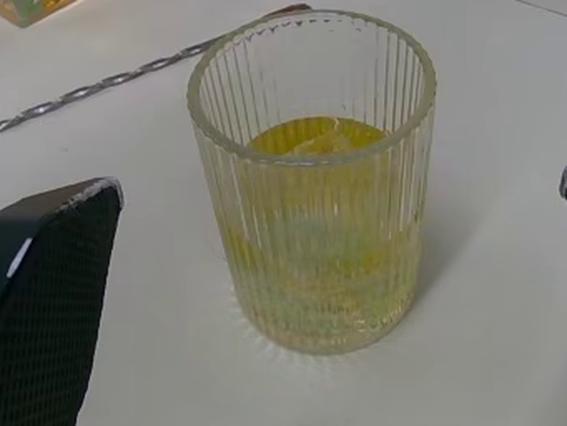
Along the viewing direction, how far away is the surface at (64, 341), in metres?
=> 0.080
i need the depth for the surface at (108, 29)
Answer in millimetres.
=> 368
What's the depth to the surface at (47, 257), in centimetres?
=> 7.5
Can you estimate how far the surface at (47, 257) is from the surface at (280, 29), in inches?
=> 5.4
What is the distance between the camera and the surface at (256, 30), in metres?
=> 0.194
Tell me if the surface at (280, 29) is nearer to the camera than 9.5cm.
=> No.
